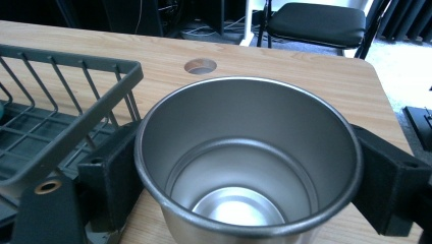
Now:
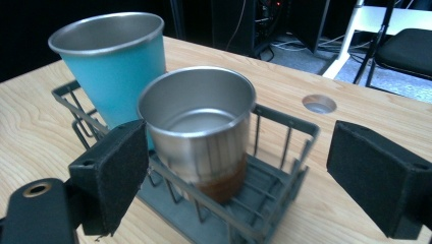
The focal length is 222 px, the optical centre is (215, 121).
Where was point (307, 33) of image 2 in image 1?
[213, 17]
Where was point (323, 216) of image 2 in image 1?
hidden
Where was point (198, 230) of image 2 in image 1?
hidden
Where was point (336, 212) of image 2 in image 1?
hidden
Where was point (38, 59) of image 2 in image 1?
out of view
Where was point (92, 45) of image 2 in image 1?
out of view
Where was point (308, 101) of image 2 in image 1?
[192, 66]
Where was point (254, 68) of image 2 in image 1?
[136, 44]
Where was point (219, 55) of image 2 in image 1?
[98, 36]
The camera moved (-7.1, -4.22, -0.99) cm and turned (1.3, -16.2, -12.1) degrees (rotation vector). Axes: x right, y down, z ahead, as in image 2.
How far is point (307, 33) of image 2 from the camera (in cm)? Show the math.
Same point in image 1: (213, 17)
Lens distortion: small
Without the rotation = (213, 17) rotated by (-1.3, 16.2, 12.1) degrees = (299, 27)
Parallax in x = 299 − 307 = -8 px, too small to triangulate
Depth by eye ≈ 161.9 cm
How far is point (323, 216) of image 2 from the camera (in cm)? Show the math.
Same point in image 1: hidden, so can't triangulate
Depth by eye ≈ 21.1 cm
